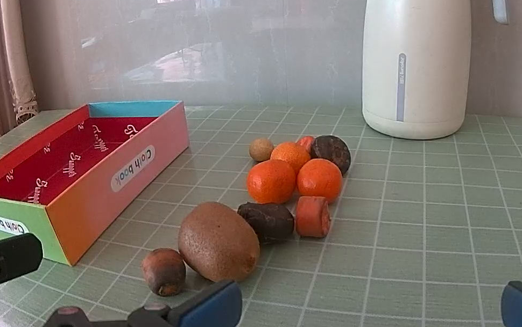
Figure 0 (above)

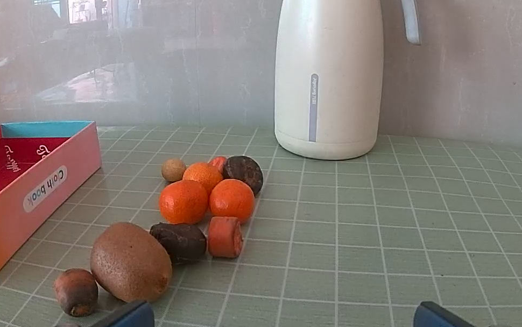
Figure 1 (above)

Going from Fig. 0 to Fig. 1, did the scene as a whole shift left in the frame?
yes
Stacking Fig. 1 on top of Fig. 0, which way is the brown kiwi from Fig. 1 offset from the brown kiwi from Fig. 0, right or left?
left
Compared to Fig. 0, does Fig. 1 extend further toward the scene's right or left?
right
